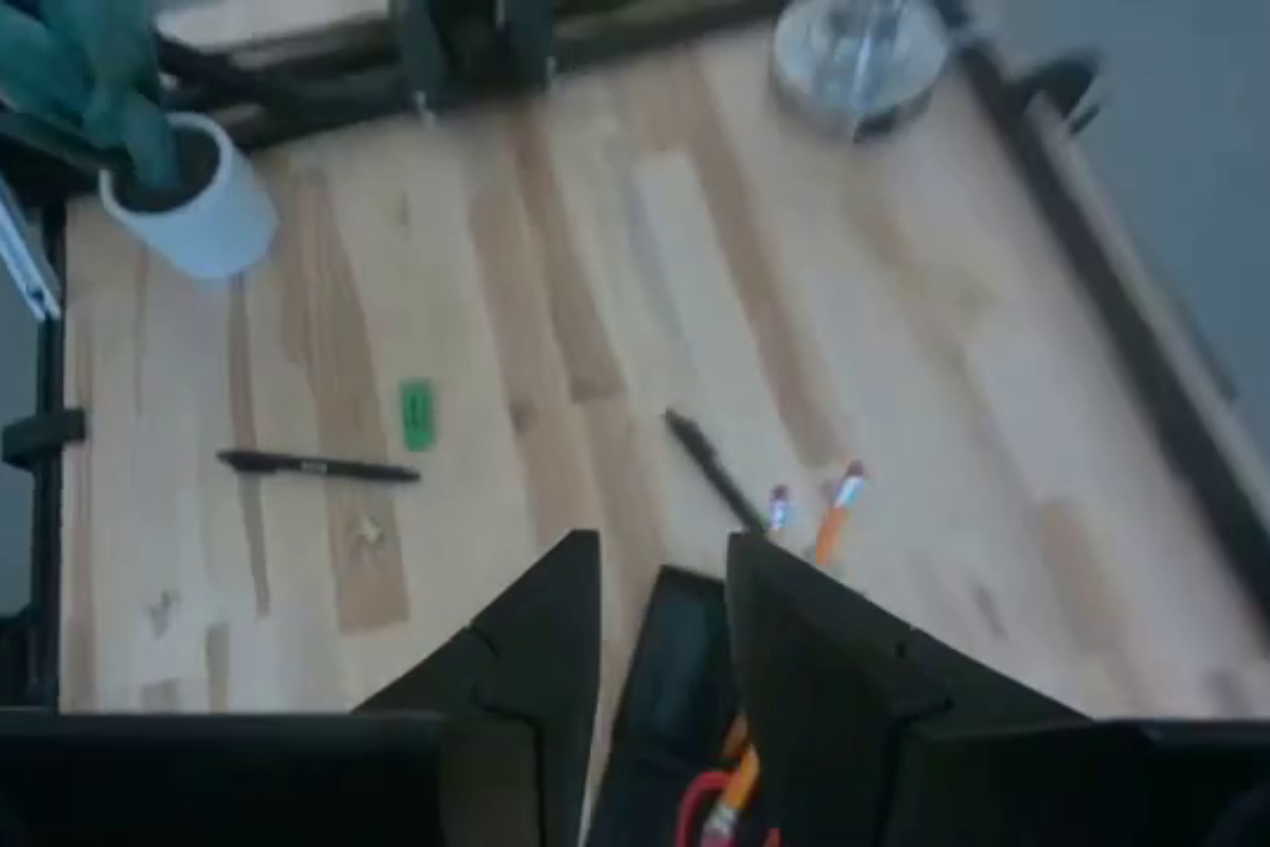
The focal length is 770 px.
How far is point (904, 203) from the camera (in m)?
0.560
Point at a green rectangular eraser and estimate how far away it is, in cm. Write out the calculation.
Position in the image: (415, 391)
Edge pixels: (417, 379), (417, 450)
Apparent span = 450 - 379 = 71 px
Real span ≈ 5.1 cm
Distance from the camera = focal length × real span / apparent span = 770 × 5.1 / 71 = 55.3 cm
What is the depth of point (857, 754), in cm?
6.7
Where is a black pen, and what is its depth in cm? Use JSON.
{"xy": [248, 459], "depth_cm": 52.4}
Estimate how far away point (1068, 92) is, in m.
0.556
